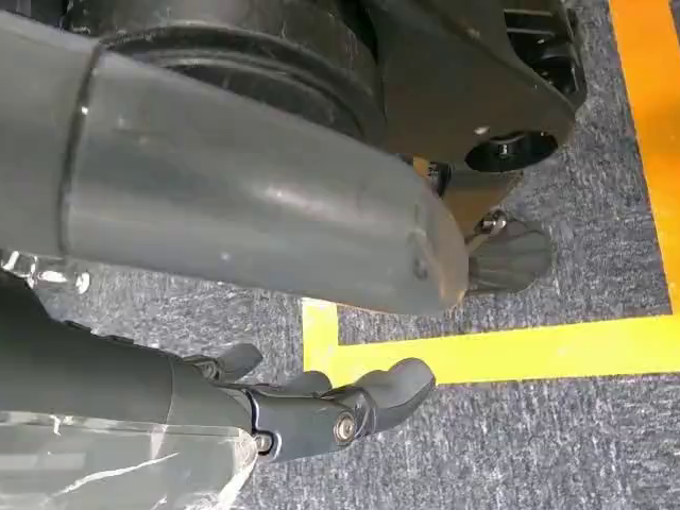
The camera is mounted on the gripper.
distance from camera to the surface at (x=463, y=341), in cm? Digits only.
58.5

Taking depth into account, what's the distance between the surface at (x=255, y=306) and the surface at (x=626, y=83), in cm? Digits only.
58.3

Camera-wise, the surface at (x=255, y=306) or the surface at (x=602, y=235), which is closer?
surface at (x=602, y=235)

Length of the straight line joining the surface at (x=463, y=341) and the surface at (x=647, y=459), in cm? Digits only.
21.3

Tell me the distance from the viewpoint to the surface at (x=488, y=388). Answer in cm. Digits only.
56.2

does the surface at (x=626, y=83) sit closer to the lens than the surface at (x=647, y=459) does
no

